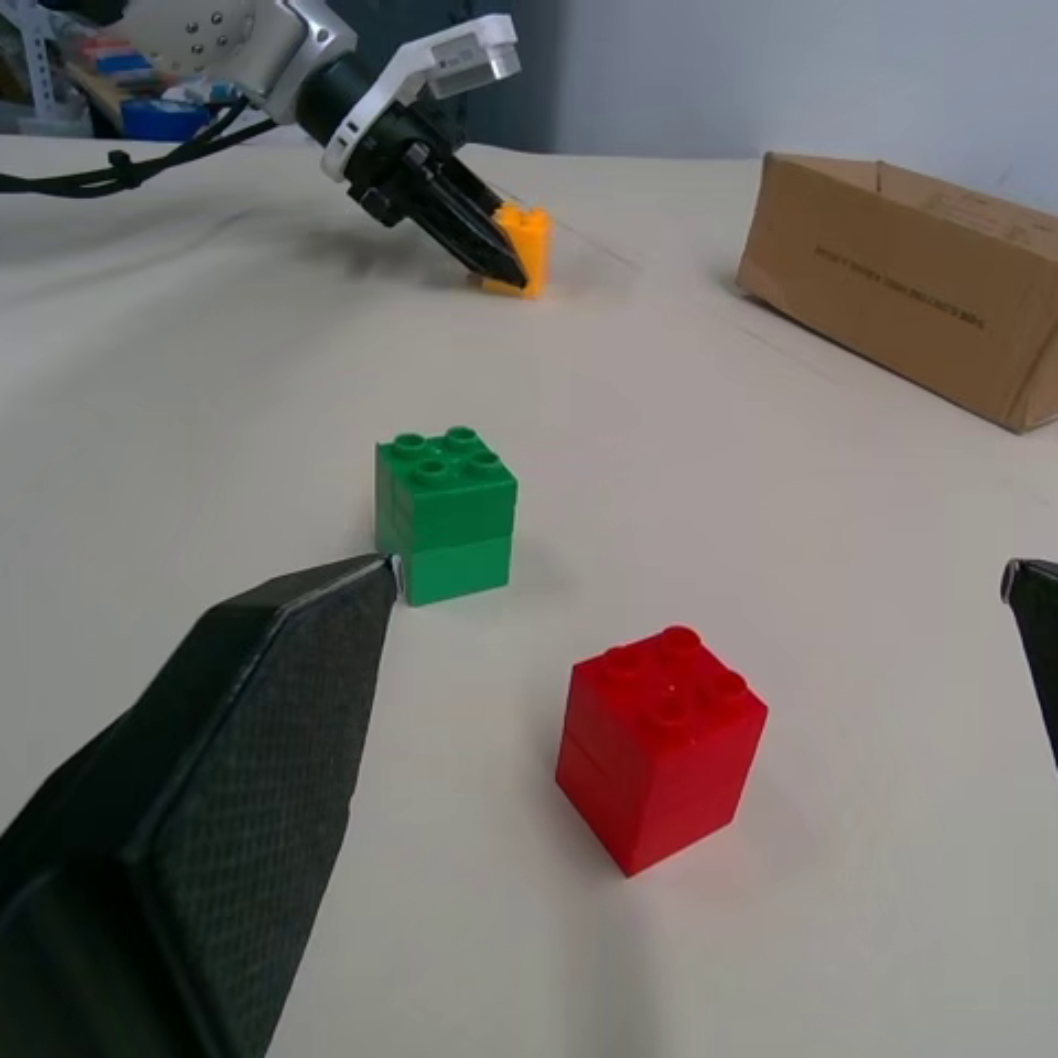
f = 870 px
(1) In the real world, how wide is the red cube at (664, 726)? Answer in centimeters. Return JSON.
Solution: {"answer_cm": 4.6}
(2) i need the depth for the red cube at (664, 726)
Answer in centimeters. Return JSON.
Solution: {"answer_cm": 16.9}
